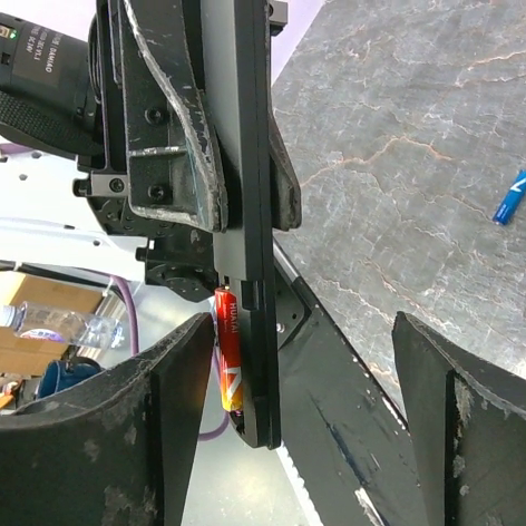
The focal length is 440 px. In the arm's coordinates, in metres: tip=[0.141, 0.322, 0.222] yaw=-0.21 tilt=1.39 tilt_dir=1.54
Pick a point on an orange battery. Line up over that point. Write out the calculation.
Orange battery: pixel (226, 303)
Going straight down, the gripper lands at: (301, 321)
Error right in the picture ≈ -0.010 m
Error up in the picture ≈ 0.003 m
Picture right, in the arm's axes = (cos(yaw), sin(yaw)) = (cos(-0.21), sin(-0.21)) = (0.978, -0.208)
Picture up, in the arm's axes = (-sin(yaw), cos(yaw)) = (0.208, 0.978)
Move = error right × picture right + error up × picture up = -0.010 × (0.978, -0.208) + 0.003 × (0.208, 0.978) = (-0.009, 0.005) m
Goal = tip + move = (0.141, 0.322) + (-0.009, 0.005) = (0.132, 0.327) m
Distance to move = √((-0.009)² + 0.005²) = 0.010 m
Lined up already (within 0.02 m)? 0.010 < 0.02, so yes
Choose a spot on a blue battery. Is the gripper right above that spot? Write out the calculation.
Blue battery: pixel (524, 178)
Going straight down, the gripper lands at: (301, 321)
Error right in the picture ≈ 0.036 m
Error up in the picture ≈ 0.147 m
Picture right, in the arm's axes = (cos(yaw), sin(yaw)) = (cos(-0.21), sin(-0.21)) = (0.978, -0.208)
Picture up, in the arm's axes = (-sin(yaw), cos(yaw)) = (0.208, 0.978)
Move = error right × picture right + error up × picture up = 0.036 × (0.978, -0.208) + 0.147 × (0.208, 0.978) = (0.066, 0.136) m
Goal = tip + move = (0.141, 0.322) + (0.066, 0.136) = (0.207, 0.458) m
Distance to move = √(0.066² + 0.136²) = 0.151 m
Lined up (within 0.02 m)? 0.151 ≥ 0.02, so no
